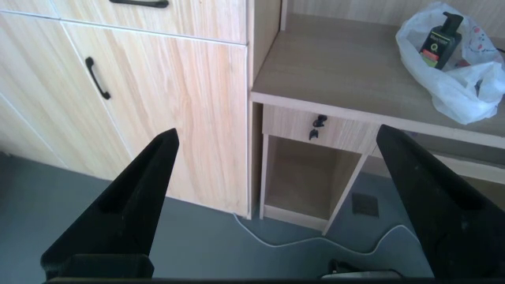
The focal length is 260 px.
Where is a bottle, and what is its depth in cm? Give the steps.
Location: (443, 40)
Edge pixels: (430, 31), (455, 47)
Size in the image = sqrt((455 - 430)**2 + (47 - 31)**2) = 30 px
True size ~ 6.8 cm
Depth = focal length * true size / size in the image = 260 * 6.8 / 30 = 58.9 cm
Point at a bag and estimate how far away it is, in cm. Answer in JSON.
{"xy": [465, 87], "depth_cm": 52.1}
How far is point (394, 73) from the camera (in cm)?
65.8
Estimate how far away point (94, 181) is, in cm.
123.4
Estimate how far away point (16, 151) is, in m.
1.24
